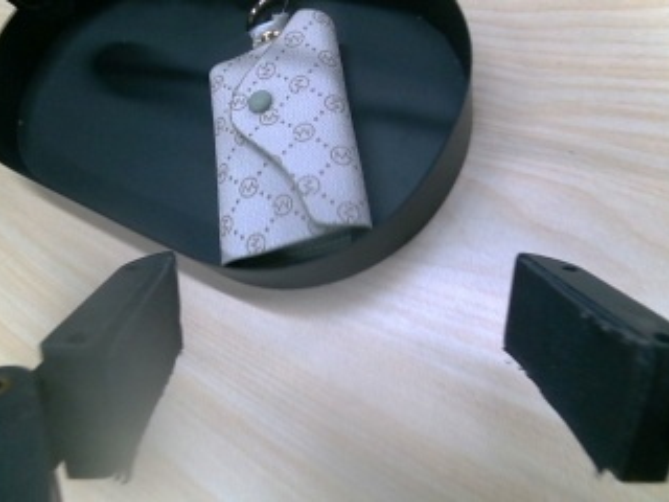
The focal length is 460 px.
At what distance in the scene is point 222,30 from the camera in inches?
9.70

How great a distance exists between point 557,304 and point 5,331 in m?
0.260

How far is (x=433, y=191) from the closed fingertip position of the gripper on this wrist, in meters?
0.068

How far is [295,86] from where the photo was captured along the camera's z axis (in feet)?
0.608

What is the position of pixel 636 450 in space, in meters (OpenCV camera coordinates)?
(0.045, 0.030, 0.071)

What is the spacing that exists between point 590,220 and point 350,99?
4.24 inches

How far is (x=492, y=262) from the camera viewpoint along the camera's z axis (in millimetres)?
167

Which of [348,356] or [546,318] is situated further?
[348,356]

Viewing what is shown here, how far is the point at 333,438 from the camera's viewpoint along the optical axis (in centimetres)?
16.4

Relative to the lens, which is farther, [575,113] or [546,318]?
[575,113]

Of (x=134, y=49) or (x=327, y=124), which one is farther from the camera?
(x=134, y=49)

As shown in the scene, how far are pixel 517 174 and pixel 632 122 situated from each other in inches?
1.65

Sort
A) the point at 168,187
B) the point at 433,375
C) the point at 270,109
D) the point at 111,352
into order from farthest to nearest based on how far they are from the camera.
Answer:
the point at 168,187 → the point at 270,109 → the point at 433,375 → the point at 111,352

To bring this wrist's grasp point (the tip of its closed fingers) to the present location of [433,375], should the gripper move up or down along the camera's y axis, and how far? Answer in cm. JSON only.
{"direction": "down", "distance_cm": 3.7}

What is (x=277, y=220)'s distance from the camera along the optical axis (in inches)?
6.85

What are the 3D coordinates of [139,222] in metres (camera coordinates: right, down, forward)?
(-0.098, -0.014, 0.220)

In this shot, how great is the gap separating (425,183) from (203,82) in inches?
5.78

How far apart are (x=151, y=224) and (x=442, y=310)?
0.142 m

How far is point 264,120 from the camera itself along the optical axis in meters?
0.183

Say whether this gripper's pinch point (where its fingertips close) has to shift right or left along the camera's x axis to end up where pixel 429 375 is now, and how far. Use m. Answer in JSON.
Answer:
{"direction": "right", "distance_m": 0.032}

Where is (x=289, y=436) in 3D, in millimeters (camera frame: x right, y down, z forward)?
(-17, 69, 168)

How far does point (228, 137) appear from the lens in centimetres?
19.3

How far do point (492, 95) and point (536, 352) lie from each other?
0.129m

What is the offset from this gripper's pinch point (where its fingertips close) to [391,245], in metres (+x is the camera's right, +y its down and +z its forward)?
(0.020, -0.008, 0.059)

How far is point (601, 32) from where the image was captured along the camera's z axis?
0.601 feet

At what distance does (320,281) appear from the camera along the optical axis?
0.586 feet

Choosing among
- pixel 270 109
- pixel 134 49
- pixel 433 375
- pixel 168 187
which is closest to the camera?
pixel 433 375
